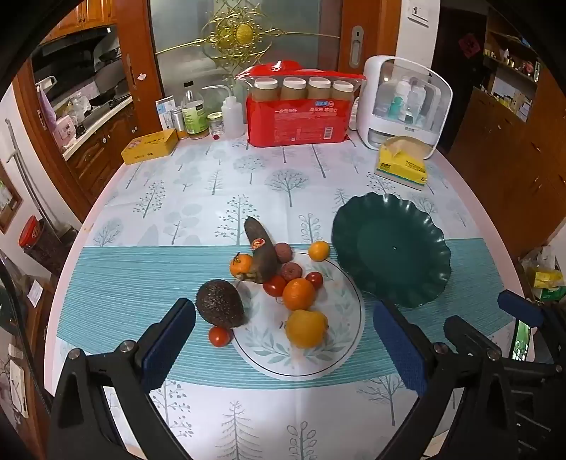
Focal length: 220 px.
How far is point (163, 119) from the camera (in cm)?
57.7
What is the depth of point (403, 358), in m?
0.073
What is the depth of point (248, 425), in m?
0.201
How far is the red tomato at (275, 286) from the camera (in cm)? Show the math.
Physical size ≈ 3.1 cm
Endpoints: (267, 293), (285, 280)
Apparent size = √((285 - 267)² + (293 - 280)²) = 22 px
Distance = focal length × physical size / apparent size = 220 × 3.1 / 22 = 31.0 cm
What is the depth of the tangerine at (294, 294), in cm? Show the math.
Physical size ≈ 4.5 cm
Endpoints: (282, 294), (315, 294)
Apparent size = 315 - 282 = 33 px
Distance = focal length × physical size / apparent size = 220 × 4.5 / 33 = 30.0 cm
